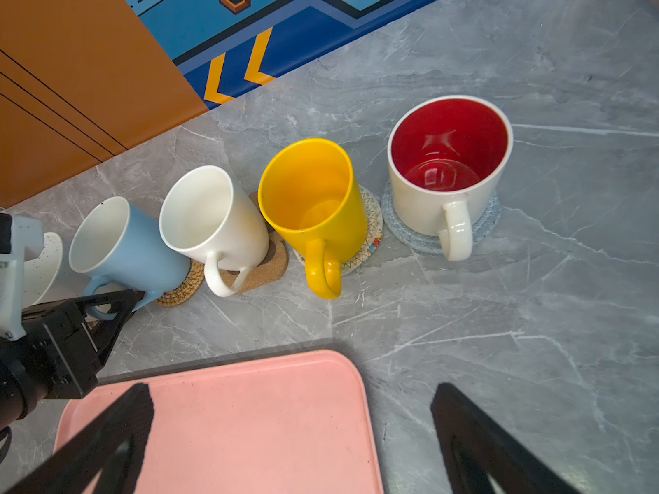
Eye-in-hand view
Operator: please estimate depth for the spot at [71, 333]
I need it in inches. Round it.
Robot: About 7 in
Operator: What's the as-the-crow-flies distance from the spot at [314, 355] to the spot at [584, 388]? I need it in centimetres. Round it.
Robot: About 20 cm
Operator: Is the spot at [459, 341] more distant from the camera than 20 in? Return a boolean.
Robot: False
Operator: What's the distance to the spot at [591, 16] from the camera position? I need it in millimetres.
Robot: About 326 mm
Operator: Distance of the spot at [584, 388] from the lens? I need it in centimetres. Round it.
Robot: About 23 cm
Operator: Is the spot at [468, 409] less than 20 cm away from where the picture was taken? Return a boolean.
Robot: True
